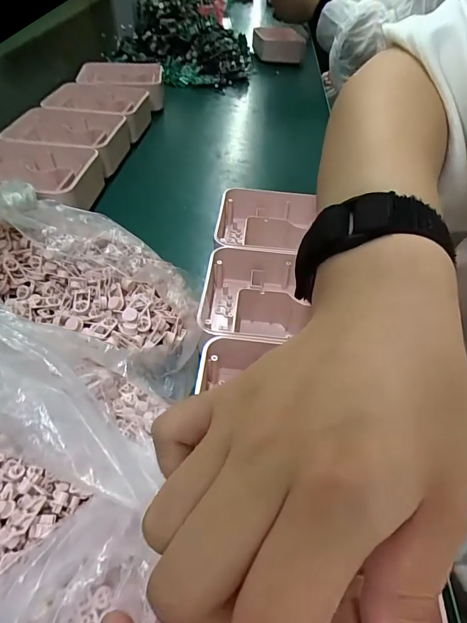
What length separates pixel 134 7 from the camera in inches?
29.34

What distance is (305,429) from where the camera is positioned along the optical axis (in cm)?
10.0

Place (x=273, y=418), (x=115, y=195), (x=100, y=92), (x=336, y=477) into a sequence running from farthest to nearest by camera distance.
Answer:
(x=100, y=92)
(x=115, y=195)
(x=273, y=418)
(x=336, y=477)

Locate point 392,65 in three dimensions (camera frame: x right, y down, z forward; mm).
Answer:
(88, -136, 206)

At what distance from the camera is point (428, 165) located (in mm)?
220

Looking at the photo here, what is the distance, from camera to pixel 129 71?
1.875 ft

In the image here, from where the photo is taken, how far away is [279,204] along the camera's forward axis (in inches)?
15.44

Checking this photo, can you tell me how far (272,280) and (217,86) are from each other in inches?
19.82

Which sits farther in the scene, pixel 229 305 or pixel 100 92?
pixel 100 92

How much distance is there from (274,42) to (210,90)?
20.5 centimetres

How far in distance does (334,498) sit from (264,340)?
17.3 centimetres

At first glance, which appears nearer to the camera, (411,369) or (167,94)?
(411,369)

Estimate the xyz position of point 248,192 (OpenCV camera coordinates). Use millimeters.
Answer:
(15, -122, 386)

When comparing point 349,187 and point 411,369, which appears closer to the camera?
point 411,369

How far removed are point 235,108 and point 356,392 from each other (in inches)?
25.19

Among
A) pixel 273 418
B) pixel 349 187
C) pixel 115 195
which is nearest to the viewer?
pixel 273 418

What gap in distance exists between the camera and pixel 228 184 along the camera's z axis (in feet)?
1.582

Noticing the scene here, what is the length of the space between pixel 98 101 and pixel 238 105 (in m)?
0.241

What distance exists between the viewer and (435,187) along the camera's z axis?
227 millimetres

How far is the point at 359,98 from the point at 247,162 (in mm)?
318

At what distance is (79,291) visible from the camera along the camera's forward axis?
0.295 metres

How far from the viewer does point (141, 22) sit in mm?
758

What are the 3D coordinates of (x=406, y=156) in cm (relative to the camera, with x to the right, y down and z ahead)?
(10.0, -8.9, 21.7)
